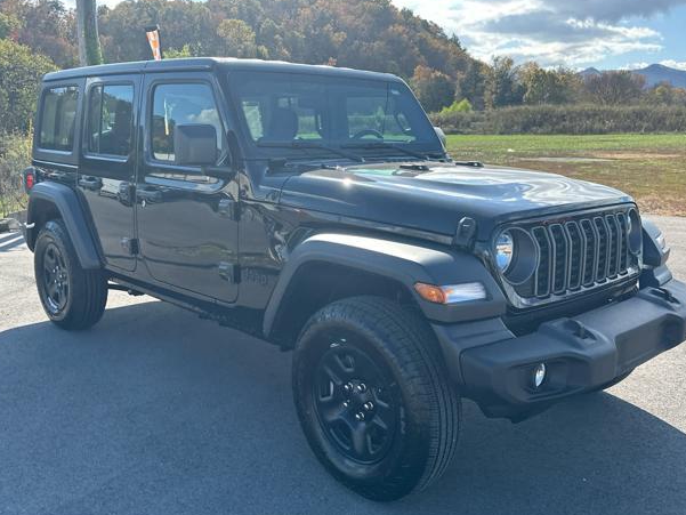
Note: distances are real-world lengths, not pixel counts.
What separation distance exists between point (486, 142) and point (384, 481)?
36.3m

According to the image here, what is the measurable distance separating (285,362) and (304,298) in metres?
1.43

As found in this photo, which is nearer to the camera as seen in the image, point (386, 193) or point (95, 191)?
point (386, 193)

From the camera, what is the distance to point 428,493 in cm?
315

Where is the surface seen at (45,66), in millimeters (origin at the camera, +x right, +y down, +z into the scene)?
(-7538, -4823, 17540)

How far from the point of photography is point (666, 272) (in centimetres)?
370

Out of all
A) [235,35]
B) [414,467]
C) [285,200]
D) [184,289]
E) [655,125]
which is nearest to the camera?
[414,467]

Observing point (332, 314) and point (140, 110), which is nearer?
point (332, 314)

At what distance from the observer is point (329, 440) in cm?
326

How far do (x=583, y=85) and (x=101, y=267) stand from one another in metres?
81.3

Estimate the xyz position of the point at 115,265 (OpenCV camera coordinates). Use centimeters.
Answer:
(-158, 6, 482)

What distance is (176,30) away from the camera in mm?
73083

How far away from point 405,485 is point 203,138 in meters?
1.96

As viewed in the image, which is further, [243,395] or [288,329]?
[243,395]

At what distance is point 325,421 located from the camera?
3.26 meters

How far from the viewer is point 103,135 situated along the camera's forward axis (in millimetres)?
4798

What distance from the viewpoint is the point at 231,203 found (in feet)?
12.2

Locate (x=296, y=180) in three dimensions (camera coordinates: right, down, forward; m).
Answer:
(-0.24, -0.39, 3.49)

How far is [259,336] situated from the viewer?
3.79 metres

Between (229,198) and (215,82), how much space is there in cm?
68

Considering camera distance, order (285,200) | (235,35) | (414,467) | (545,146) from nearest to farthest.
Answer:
(414,467)
(285,200)
(545,146)
(235,35)

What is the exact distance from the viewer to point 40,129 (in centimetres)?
568

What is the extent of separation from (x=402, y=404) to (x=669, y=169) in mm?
18518
